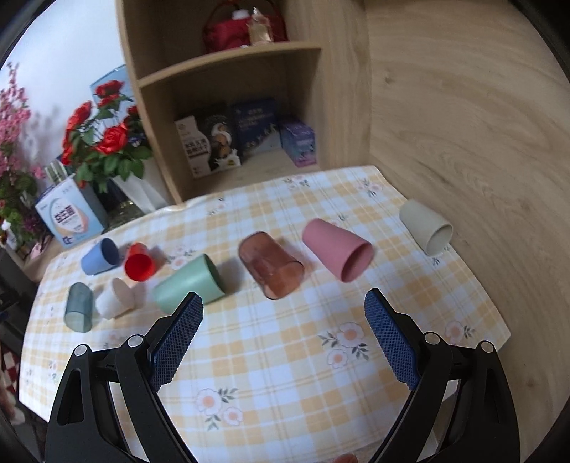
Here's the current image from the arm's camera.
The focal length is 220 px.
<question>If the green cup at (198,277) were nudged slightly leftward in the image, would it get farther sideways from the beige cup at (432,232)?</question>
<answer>yes</answer>
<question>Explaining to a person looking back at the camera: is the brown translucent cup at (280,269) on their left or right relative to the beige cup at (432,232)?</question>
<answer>right</answer>
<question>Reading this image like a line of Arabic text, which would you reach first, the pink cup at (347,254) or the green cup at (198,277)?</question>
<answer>the pink cup</answer>
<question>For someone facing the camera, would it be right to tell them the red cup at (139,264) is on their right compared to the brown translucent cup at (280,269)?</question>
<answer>yes</answer>
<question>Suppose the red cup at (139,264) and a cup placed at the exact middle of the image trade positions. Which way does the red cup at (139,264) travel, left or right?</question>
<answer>right</answer>
